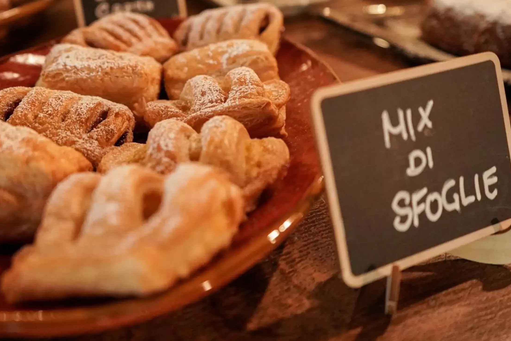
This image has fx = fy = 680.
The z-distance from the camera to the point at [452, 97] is 0.290m.
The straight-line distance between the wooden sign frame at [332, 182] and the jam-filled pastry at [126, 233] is 0.084m.
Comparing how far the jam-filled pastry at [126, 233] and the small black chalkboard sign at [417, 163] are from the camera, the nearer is the jam-filled pastry.
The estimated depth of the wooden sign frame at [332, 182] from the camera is 0.268m.
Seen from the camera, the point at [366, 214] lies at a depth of 0.275m.
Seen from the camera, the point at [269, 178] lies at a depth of 0.305m.
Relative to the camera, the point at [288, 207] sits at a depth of 0.292m.
